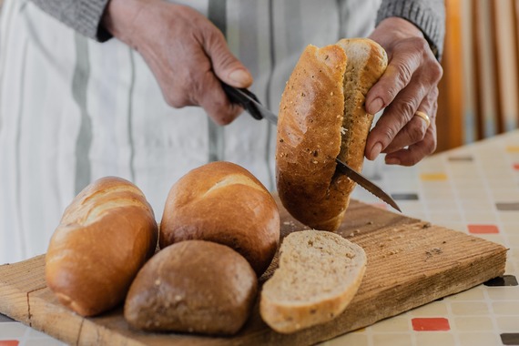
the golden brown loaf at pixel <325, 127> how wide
3.2 inches

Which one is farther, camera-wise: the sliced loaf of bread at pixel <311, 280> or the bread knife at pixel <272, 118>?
The bread knife

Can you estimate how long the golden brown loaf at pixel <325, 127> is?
6.9 inches

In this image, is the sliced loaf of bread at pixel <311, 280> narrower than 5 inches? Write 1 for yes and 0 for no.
1

